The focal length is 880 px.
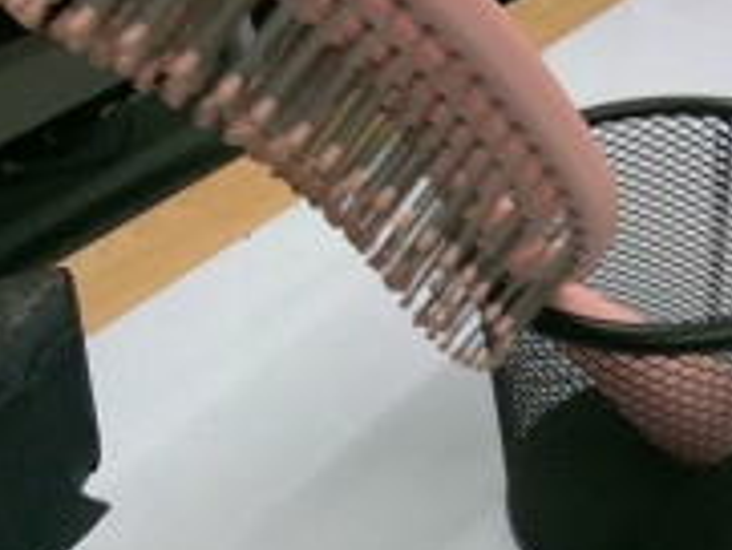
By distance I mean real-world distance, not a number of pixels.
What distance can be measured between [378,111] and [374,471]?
7.08 inches

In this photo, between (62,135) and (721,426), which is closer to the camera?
(721,426)

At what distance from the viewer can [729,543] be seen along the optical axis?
0.19 metres

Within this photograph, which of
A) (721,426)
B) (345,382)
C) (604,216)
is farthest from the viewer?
(345,382)

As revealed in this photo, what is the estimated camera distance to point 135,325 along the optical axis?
361mm

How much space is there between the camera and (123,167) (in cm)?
201.4

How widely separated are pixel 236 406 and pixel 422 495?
0.08 metres

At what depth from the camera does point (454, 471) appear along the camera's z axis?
26.2 centimetres

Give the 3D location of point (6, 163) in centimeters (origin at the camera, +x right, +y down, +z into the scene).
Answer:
(-79.6, -24.2, 204.0)

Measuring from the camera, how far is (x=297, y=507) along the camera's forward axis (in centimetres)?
26.5

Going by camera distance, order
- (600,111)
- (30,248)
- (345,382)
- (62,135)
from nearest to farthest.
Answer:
(600,111)
(345,382)
(30,248)
(62,135)

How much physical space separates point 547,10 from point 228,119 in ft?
1.65

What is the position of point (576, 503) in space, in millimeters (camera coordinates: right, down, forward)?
(49, 54, 200)

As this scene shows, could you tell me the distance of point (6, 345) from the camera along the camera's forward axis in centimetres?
8.3

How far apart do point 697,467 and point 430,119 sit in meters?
0.11

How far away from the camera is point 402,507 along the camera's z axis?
255 millimetres

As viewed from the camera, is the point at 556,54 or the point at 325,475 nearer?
the point at 325,475

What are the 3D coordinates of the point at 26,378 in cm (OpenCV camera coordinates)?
(-3.2, 1.0, 8.4)

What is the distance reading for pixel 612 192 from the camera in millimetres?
122

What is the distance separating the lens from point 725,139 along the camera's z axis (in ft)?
0.68

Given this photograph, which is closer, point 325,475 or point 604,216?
point 604,216

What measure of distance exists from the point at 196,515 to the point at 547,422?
0.432 ft

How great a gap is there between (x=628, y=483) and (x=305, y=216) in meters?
0.24
